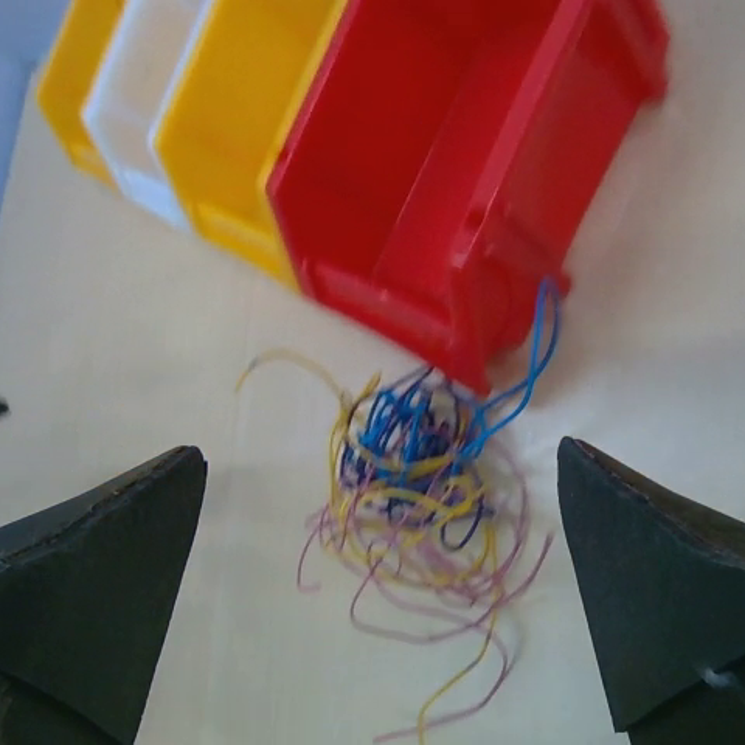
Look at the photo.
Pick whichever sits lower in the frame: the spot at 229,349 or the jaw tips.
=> The jaw tips
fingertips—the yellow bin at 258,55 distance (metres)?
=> 0.312 metres
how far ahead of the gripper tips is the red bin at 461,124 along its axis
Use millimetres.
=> 222 millimetres
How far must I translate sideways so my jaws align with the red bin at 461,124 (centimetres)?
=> Right: 3.8 centimetres
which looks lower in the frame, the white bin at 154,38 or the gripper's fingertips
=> The gripper's fingertips
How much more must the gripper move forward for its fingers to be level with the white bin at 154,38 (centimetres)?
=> 37.9 centimetres
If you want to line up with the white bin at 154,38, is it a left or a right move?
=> Left
